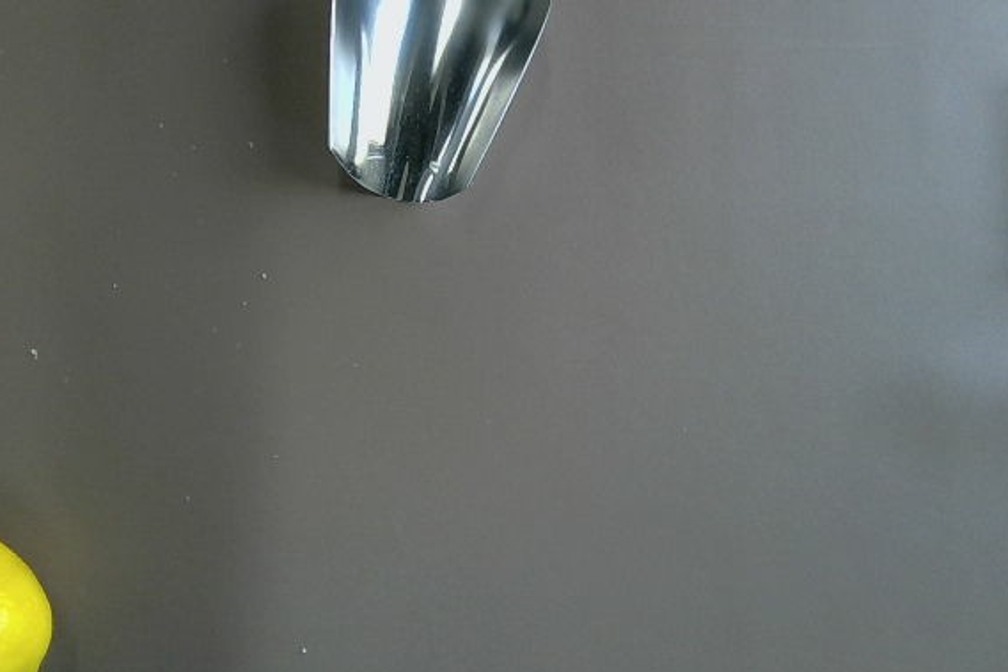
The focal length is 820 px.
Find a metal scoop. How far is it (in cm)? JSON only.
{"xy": [433, 27], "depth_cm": 38.2}
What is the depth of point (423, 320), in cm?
39.8
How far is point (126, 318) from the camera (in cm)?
39.0
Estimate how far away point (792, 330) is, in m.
0.41
